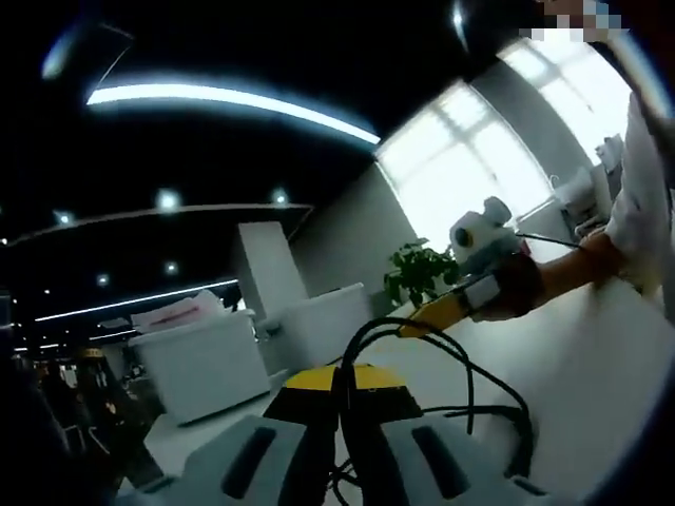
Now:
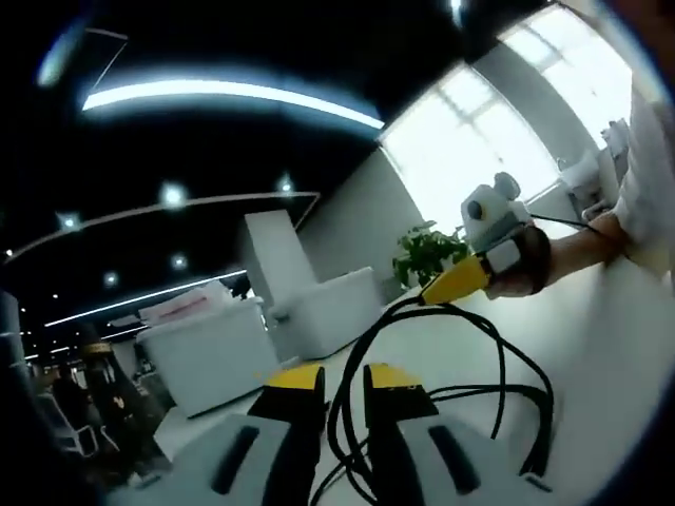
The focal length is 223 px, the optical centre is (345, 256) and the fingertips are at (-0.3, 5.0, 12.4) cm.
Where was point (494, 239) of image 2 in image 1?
[479, 267]
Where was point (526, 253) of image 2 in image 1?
[507, 285]
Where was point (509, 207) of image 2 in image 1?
[497, 234]
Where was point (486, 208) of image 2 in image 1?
[473, 235]
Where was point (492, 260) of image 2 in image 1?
[470, 296]
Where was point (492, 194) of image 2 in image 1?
[479, 222]
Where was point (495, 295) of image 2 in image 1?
[479, 319]
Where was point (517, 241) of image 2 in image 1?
[497, 276]
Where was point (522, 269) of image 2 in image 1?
[502, 301]
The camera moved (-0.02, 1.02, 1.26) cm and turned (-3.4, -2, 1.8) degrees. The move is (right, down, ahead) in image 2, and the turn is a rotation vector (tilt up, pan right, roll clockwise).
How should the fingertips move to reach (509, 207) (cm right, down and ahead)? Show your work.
Same point in image 1: (497, 234)
Lens distortion: too large to triangulate
Estimated depth ≈ 18.2 cm
Right of the camera ≈ 17.2 cm
Down from the camera ≈ -5.2 cm
Offset = (right, down, depth) - fingertips = (17.2, -5.2, 18.2) - (-0.3, 5.0, 12.4) = (17.5, -10.2, 5.8) cm
If I closed now, would that point be between the fingertips? no
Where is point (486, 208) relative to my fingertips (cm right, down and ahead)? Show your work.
Same point in image 1: (473, 235)
Lens distortion: too large to triangulate
Estimated depth ≈ 20.1 cm
Right of the camera ≈ 15.3 cm
Down from the camera ≈ -5.2 cm
Offset = (right, down, depth) - fingertips = (15.3, -5.2, 20.1) - (-0.3, 5.0, 12.4) = (15.6, -10.2, 7.7) cm
If I closed now, would that point be between the fingertips? no
